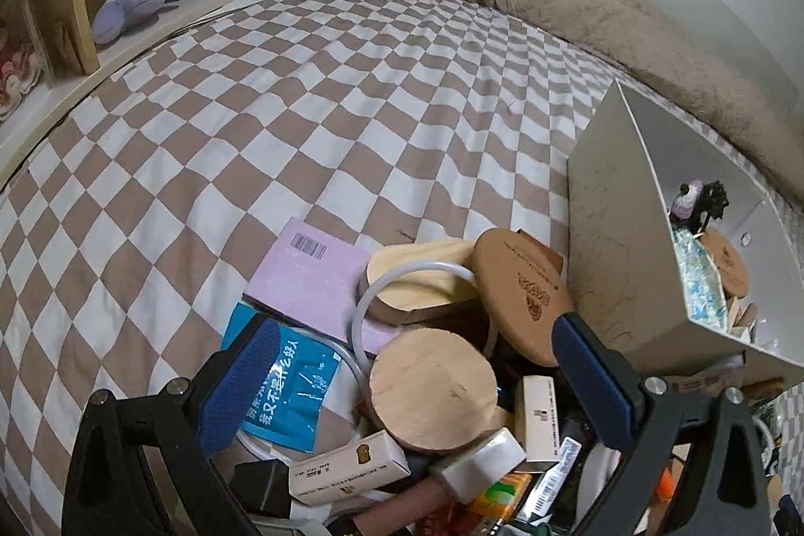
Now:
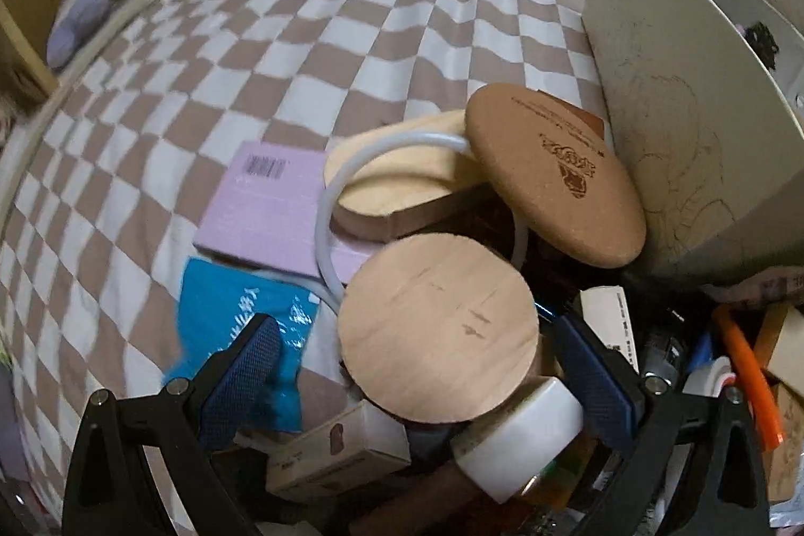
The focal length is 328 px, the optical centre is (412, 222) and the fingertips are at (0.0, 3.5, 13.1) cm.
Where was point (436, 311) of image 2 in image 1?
[434, 380]
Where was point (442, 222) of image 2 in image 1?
[437, 318]
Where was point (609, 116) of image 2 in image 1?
[569, 254]
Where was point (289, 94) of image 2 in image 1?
[330, 185]
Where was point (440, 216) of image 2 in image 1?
[437, 314]
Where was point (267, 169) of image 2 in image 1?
[311, 249]
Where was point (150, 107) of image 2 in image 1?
[196, 143]
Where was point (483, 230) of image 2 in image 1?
[464, 329]
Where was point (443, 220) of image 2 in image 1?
[438, 317]
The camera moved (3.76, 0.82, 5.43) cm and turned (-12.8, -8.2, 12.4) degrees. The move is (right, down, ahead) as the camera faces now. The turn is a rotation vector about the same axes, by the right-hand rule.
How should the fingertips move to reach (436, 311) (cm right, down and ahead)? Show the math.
Same point in image 1: (434, 380)
Lens distortion: too large to triangulate
Depth ≈ 10.2 cm
Right of the camera = (x - centre x) × depth / focal length = (436 - 412) × 10.2 / 328 = 0.7 cm
Down from the camera = (y - centre y) × depth / focal length = (311 - 222) × 10.2 / 328 = 2.8 cm
Offset = (right, down, depth) - fingertips = (0.7, 2.8, 10.2) - (0.0, 3.5, 13.1) = (0.7, -0.7, -2.9) cm
Is that point where the fingertips would close? maybe
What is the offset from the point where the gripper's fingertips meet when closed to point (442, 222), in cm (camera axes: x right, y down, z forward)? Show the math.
Same point in image 1: (437, 318)
Lens distortion: small
With the camera's turn undone = (437, 318) rotated by (12.8, 8.2, -12.4) degrees = (495, 231)
Disparity in x = 495 - 442 = 53 px
Pixels from centre = 495 - 412 = 83 px
Depth = (focal length × move right - pixels from centre × move ahead) / disparity = (328 × 3.76 - 83 × 5.43) / 53 = (1233.28 - 450.69) / 53 = 782.59 / 53 = 14.8 cm
Right of the camera = (x - centre x) × depth / focal length = (442 - 412) × 14.8 / 328 = 1.4 cm
Down from the camera = (y - centre y) × depth / focal length = (222 - 222) × 14.8 / 328 = 0.0 cm
Offset = (right, down, depth) - fingertips = (1.4, 0.0, 14.8) - (0.0, 3.5, 13.1) = (1.4, -3.5, 1.7) cm
Is that point where the fingertips would close? no
